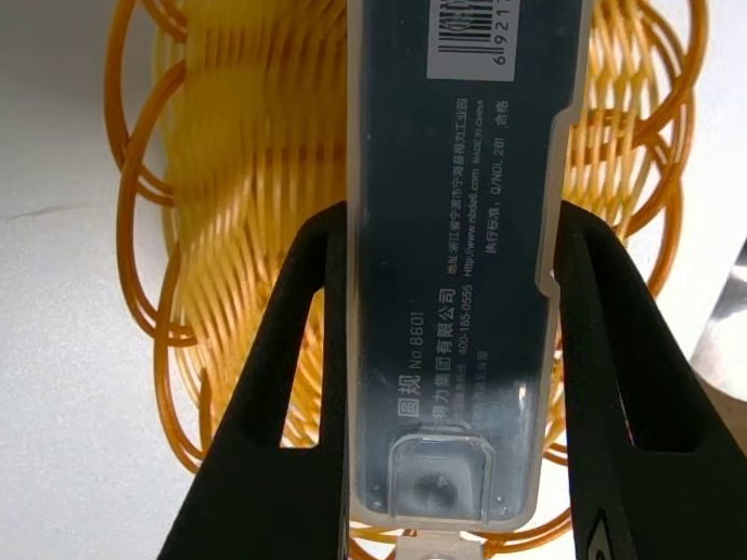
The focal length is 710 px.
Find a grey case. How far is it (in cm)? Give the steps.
Position in the image: (460, 191)
Edges: (348, 214), (559, 217)
Size in pixels = √((559 − 348)² + (217 − 214)²) = 211 px
Actual size ≈ 3.2 cm
Distance from the camera = focal length × actual size / size in pixels = 710 × 3.2 / 211 = 10.8 cm
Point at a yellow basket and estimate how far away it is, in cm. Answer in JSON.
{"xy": [228, 135], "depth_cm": 15.7}
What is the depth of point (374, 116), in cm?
10.3
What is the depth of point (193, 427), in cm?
21.0
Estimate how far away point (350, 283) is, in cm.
11.2
